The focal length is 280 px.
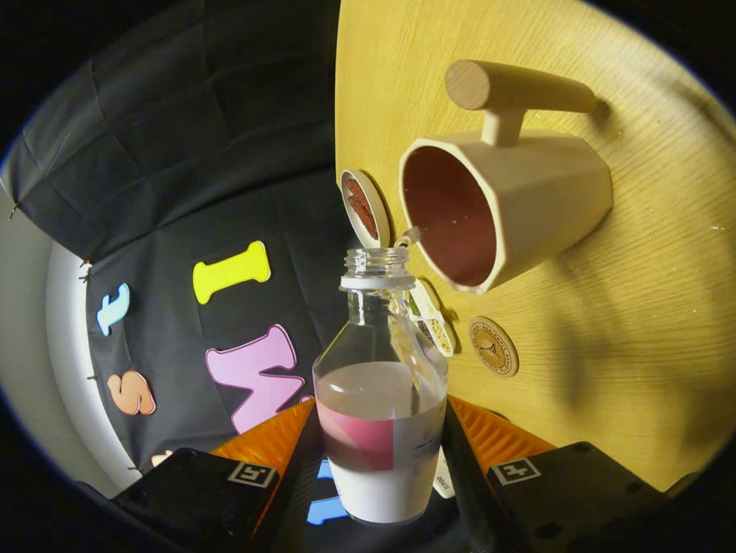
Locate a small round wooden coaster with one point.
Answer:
(493, 346)

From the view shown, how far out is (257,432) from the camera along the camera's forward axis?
0.319 feet

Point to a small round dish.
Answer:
(364, 210)

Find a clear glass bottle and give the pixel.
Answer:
(379,395)

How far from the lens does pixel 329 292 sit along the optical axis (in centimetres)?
79.6

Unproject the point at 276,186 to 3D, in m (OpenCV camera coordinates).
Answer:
(-0.364, -0.410, 1.014)

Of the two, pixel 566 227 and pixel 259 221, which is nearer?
pixel 566 227

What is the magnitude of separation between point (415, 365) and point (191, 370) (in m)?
0.896

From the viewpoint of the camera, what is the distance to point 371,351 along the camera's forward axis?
108mm

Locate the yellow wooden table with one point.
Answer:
(668, 310)

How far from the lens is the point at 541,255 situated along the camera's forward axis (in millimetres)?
107

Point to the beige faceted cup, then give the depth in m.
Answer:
(515, 208), 0.087 m

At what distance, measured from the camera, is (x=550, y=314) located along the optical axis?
0.198 m

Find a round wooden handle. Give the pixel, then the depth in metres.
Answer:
(515, 92), 0.063 metres

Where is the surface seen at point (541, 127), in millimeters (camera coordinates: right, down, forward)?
(115, -119, 136)

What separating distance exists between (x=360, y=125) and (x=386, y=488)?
0.513 meters

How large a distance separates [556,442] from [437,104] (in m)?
0.448

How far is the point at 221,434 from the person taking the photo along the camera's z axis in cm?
62.0

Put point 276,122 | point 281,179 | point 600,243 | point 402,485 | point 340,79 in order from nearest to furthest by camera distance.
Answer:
point 402,485, point 600,243, point 340,79, point 276,122, point 281,179

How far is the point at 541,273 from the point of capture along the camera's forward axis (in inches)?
7.65

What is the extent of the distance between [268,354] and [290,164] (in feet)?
2.548

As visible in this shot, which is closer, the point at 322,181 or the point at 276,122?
the point at 276,122

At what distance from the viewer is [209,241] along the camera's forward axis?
917mm
